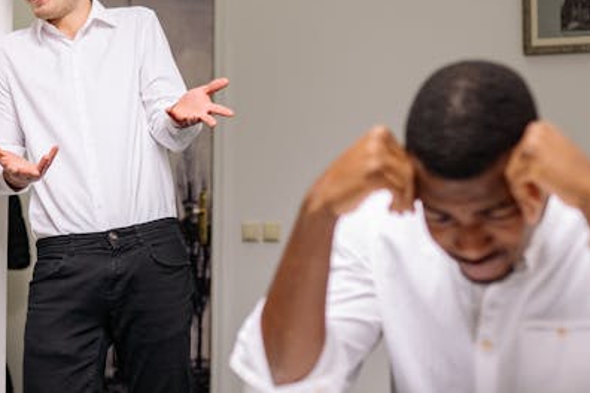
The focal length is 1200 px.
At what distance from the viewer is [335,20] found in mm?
4941

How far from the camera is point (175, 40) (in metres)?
5.31

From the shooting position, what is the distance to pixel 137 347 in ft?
10.3

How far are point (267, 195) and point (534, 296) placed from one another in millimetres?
3344

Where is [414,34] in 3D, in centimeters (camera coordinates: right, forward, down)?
(48, 480, -65)

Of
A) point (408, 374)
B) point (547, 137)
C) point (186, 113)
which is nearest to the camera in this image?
point (547, 137)

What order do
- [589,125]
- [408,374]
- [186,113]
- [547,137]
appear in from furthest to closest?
[589,125] > [186,113] > [408,374] > [547,137]

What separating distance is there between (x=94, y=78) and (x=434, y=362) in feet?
5.53

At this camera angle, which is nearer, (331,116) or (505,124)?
(505,124)

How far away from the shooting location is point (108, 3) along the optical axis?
5.49 metres

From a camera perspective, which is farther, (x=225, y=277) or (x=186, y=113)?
(x=225, y=277)

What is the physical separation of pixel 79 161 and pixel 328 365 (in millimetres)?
1581

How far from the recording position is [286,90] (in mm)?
5022

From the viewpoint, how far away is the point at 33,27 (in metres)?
3.23

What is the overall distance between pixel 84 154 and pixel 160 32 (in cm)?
43

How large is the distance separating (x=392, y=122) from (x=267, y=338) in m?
3.22

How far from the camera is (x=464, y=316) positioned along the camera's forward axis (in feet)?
5.82

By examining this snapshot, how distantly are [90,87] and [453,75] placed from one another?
178cm

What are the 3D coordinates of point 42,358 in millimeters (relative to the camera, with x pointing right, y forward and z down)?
(-644, 3065, 413)

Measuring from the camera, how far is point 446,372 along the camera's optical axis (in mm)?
1797

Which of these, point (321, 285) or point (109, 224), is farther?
point (109, 224)

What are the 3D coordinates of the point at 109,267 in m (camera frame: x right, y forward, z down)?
(-0.47, 3.05, 0.18)

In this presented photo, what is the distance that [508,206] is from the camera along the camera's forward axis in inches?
61.6
